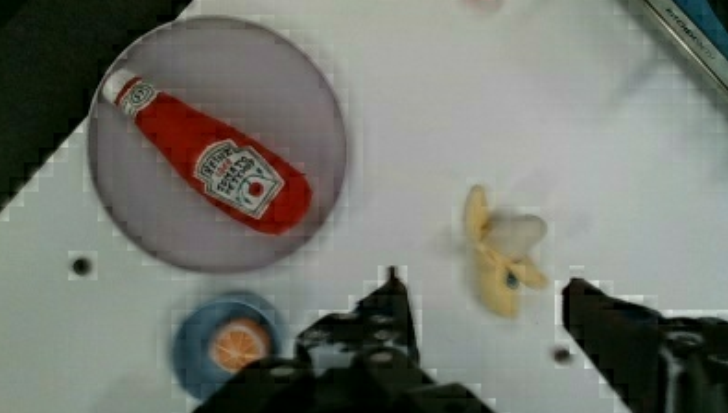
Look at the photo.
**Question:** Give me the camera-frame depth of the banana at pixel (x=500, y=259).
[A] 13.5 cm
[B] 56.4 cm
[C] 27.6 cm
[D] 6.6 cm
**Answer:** B

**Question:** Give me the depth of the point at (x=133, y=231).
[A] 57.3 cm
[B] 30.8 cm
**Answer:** A

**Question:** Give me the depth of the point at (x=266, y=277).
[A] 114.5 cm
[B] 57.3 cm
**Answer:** B

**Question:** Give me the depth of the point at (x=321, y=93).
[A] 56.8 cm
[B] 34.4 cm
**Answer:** A

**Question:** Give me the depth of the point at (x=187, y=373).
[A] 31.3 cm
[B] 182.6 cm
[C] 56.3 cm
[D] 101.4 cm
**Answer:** C

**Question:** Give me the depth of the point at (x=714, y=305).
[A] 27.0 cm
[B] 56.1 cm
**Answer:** B

